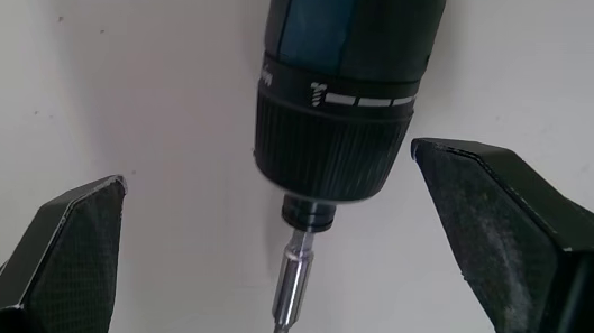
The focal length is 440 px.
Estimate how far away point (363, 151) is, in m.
0.100
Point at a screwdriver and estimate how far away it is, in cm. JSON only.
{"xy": [358, 2], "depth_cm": 9.5}
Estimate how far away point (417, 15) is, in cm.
9.6
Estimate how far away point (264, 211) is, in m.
0.154
